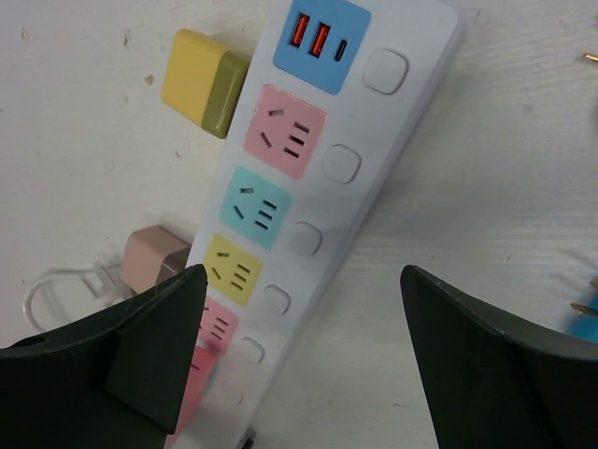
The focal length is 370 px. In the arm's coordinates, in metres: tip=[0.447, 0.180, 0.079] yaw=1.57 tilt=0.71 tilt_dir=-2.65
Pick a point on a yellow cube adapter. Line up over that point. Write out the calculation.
Yellow cube adapter: pixel (206, 72)
Going straight down, the gripper lands at: (330, 250)
Offset right in the image: about -0.063 m
Offset up in the image: about 0.084 m
Image right, in the arm's axes = (cos(yaw), sin(yaw)) = (cos(1.57), sin(1.57)) = (0.001, 1.000)
Image up, in the arm's axes = (-sin(yaw), cos(yaw)) = (-1.000, 0.001)
Move = offset right * image right + offset up * image up = -0.063 * (0.001, 1.000) + 0.084 * (-1.000, 0.001) = (-0.084, -0.063) m
Target = tip + move = (0.447, 0.180) + (-0.084, -0.063) = (0.363, 0.117) m
Length of the move = sqrt((-0.084)^2 + (-0.063)^2) = 0.105 m
Lined up before moving (within 0.02 m)? 0.105 >= 0.02, so no
